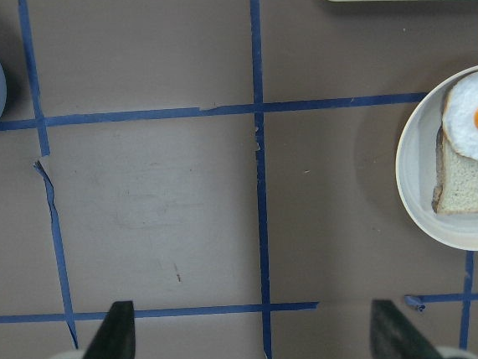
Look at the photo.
Give the lateral move that would center the gripper on the fried egg.
1. left: 234 mm
2. right: 234 mm
2

How much farther forward along the gripper's pointing direction is the fried egg than the fingertips?
1. 371 mm
2. 246 mm
3. 560 mm
4. 845 mm
2

Is the plate at (461, 231) leftwards compared to the claw?
1. No
2. Yes
1

Say the move that gets the fingers lined up with the bread.
1. right: 245 mm and up: 7 mm
2. left: 245 mm and up: 7 mm
1

How far is the plate at (461, 231) beyond where the jaws currently end, along the gripper axis?
1. 126 mm
2. 275 mm
3. 604 mm
2

how far do I still have to push forward to be even with the bread
1. 146 mm
2. 261 mm
3. 81 mm
4. 468 mm
2

